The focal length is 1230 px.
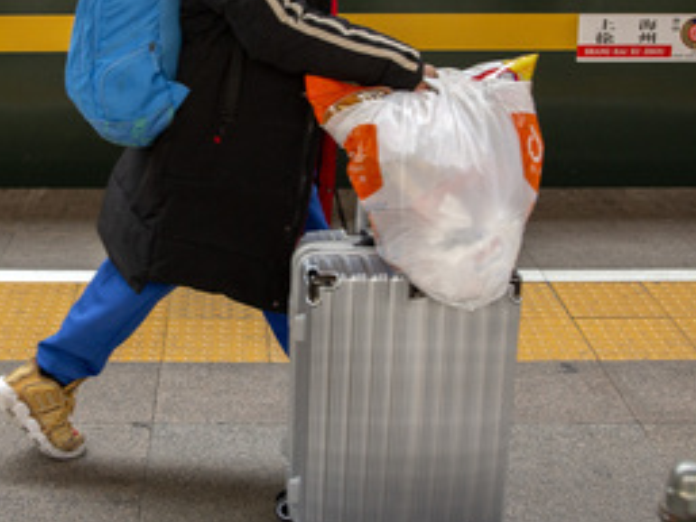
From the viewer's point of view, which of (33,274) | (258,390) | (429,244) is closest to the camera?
(429,244)

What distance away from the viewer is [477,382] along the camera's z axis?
8.75 feet

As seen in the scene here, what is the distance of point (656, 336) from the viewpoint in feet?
13.9

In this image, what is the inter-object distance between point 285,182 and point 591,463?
3.87 ft

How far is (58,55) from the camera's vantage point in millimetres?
5183

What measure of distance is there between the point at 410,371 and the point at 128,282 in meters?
0.78

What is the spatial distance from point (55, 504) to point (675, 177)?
137 inches

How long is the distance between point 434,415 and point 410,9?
2897 millimetres

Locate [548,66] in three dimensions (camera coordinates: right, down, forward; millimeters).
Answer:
(860, -844, 5349)

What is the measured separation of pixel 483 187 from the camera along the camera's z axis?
99.8 inches

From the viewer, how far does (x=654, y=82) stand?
17.8ft

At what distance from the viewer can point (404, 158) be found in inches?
98.6

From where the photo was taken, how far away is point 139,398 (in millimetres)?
3661

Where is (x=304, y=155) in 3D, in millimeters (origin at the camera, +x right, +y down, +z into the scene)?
(-103, -249, 2892)

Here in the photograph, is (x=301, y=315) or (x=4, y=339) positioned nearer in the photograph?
(x=301, y=315)

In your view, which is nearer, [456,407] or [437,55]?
[456,407]

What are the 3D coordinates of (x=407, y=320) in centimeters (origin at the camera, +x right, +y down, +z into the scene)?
(12, 12, 259)

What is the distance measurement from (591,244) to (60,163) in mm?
2294

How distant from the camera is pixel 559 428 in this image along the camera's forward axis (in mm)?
3586

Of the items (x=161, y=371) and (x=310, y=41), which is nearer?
(x=310, y=41)

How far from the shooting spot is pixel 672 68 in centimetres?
541

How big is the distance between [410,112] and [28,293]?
2.30 m

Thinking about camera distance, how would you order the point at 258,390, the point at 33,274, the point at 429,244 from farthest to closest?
the point at 33,274, the point at 258,390, the point at 429,244
